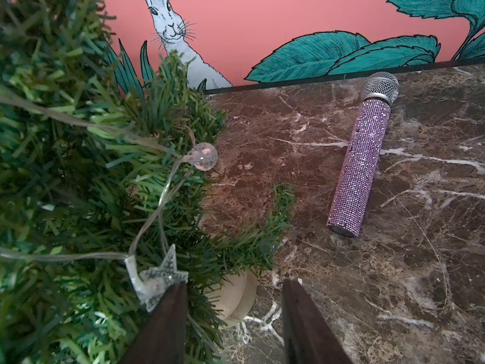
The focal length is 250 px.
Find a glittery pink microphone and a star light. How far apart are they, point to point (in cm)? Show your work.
Glittery pink microphone: at (360, 159), depth ~ 32.2 cm
Star light: at (164, 274), depth ~ 12.0 cm
Difference in the image plane ~ 20.4 cm
Depth difference = 32.2 - 12.0 = 20.2 cm
Total distance = sqrt(difference in the image plane**2 + depth difference**2) = sqrt(20.4**2 + 20.2**2) = 28.7 cm
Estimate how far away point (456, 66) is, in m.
0.392
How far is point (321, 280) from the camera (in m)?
0.299
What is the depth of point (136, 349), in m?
0.063
